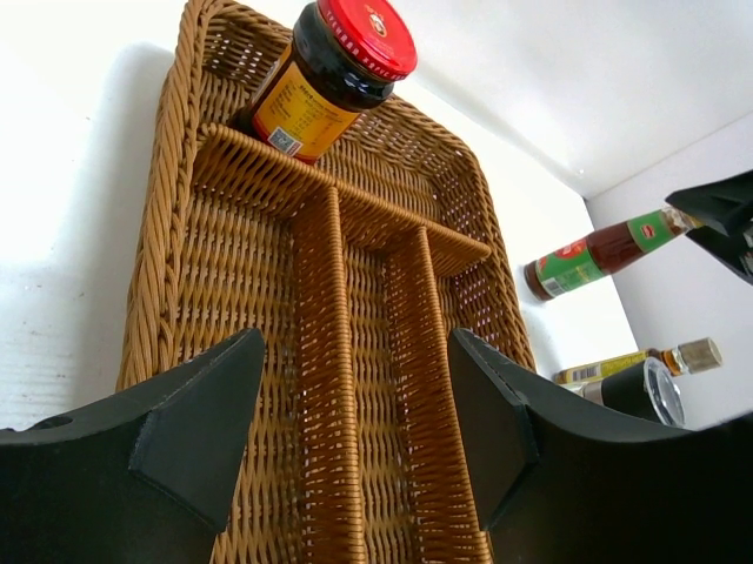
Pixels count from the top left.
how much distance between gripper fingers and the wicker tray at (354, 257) 21.7 cm
